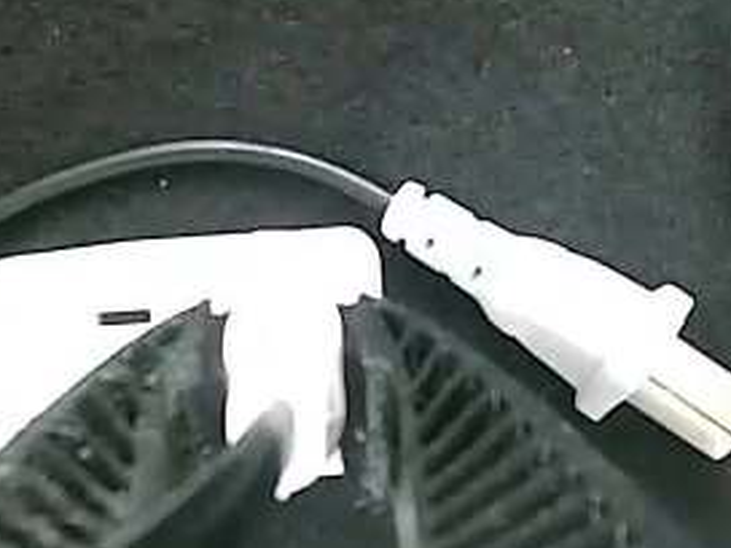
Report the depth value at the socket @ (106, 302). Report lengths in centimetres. About 14.8 cm.
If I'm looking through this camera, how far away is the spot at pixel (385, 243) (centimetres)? About 16.1 cm.
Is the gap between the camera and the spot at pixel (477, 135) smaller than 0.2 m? Yes.
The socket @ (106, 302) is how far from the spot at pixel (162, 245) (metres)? About 0.009 m.
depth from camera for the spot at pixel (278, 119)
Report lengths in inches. About 6.3 in.
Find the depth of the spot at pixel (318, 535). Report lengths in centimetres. About 16.3 cm.
